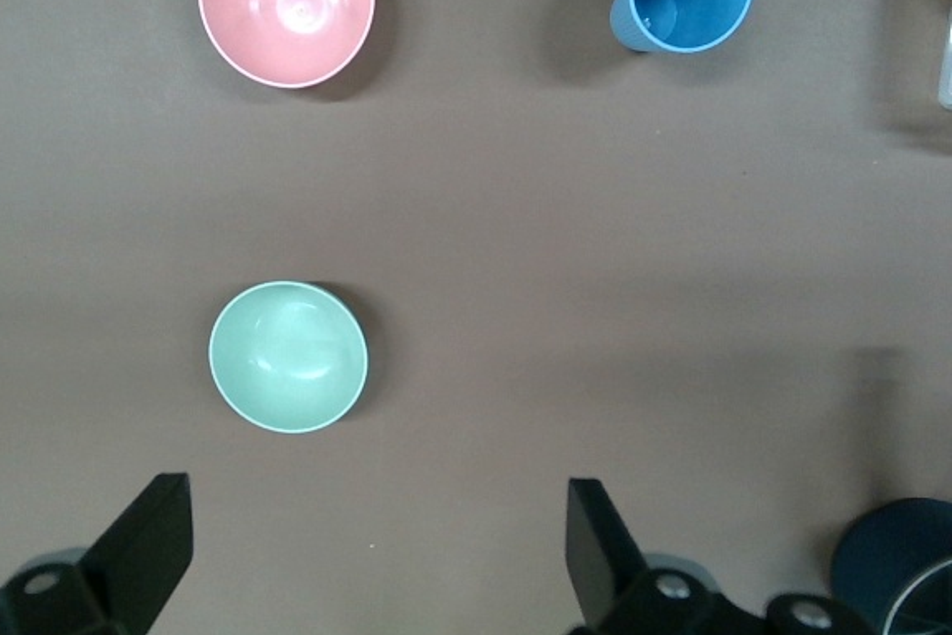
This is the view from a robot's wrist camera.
9.2 cm of clearance, enough for the green bowl? Answer: no
